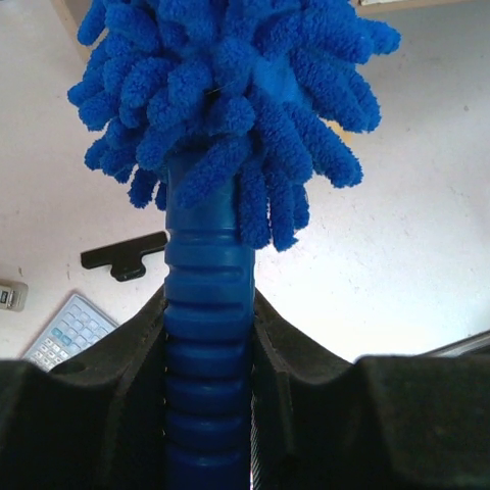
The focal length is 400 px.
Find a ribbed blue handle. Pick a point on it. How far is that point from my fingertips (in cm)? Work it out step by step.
Where the fingertips would meet: pixel (207, 292), depth ≈ 14.9 cm
Ribbed blue handle: pixel (208, 283), depth ≈ 10.6 cm
Forward = object depth - fingertip depth = 10.6 - 14.9 = -4.3 cm
Right of the fingertips ≈ 0.1 cm
Down from the fingertips ≈ -0.8 cm
Straight-line distance = sqrt(forward^2 + right^2 + down^2) = sqrt((-4.3)^2 + 0.1^2 + (-0.8)^2) = 4.4 cm
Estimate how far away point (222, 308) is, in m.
0.11
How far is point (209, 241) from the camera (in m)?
0.11
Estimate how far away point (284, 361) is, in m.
0.08
